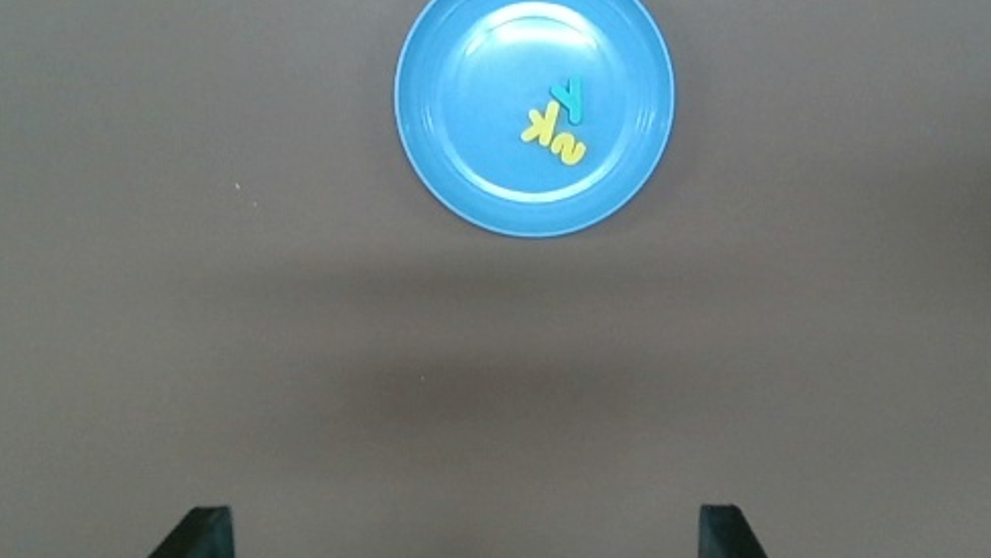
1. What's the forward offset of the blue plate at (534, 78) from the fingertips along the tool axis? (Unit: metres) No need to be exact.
0.42 m ahead.
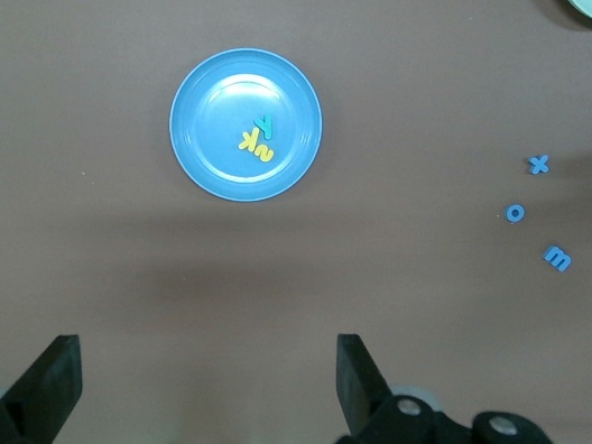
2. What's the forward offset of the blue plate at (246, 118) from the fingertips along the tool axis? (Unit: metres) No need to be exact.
0.43 m ahead.
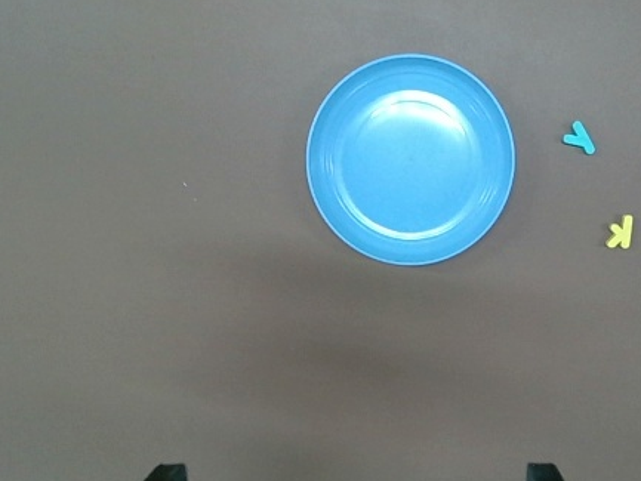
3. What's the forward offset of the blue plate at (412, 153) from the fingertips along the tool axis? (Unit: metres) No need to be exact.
0.41 m ahead.
